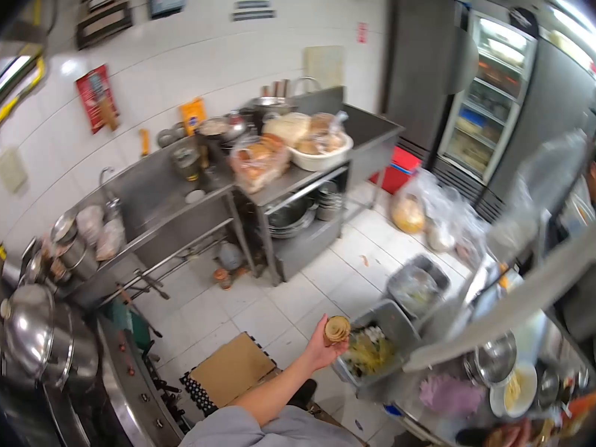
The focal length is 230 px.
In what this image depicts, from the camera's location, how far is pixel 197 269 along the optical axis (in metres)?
1.624

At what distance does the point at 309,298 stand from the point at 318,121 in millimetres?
1088

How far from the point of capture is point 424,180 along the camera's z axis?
1720 mm

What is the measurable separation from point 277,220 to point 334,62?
3.860ft

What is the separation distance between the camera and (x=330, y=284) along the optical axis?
155.9 cm

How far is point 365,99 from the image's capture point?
1714mm

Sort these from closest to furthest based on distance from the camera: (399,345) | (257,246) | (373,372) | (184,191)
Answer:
1. (373,372)
2. (399,345)
3. (184,191)
4. (257,246)

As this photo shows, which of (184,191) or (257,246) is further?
(257,246)

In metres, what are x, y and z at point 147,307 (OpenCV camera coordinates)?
(-1.191, 0.662, 1.451)

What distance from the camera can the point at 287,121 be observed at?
102.1 centimetres

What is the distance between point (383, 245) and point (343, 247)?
0.362m

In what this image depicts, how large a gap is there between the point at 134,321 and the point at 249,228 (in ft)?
3.175

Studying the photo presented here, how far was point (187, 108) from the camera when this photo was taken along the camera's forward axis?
3.294 ft

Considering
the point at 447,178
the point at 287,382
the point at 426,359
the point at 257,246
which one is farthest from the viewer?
the point at 447,178

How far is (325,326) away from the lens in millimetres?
530

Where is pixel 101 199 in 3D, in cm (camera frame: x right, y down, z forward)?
(-101.0, -12.7, 85.7)

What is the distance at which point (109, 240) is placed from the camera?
2.340 feet

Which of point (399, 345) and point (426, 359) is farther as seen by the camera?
point (399, 345)

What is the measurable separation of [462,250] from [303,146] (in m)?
1.571

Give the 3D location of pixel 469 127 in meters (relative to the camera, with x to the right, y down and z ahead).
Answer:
(1.506, -0.855, 1.476)

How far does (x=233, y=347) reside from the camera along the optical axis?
125.8 centimetres

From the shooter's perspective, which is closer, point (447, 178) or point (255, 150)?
point (255, 150)

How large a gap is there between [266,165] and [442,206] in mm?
1559
